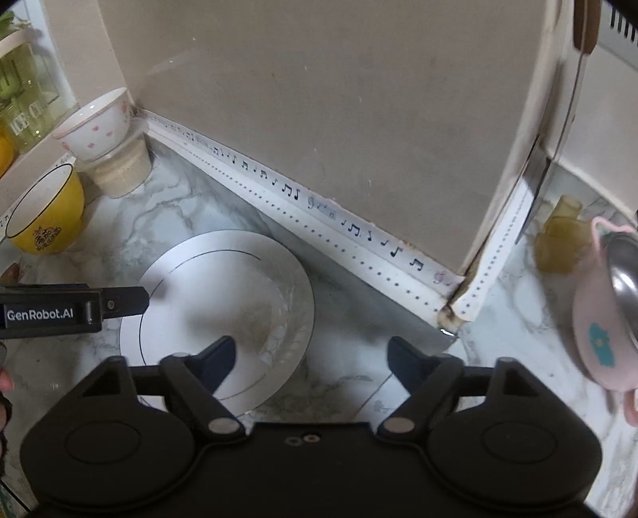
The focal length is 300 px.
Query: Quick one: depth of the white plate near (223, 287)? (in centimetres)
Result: 23
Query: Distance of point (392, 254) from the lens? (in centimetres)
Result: 16
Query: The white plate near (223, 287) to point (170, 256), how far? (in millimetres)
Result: 62
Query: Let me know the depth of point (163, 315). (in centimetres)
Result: 22
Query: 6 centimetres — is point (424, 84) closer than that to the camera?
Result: No.
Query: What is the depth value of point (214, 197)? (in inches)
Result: 11
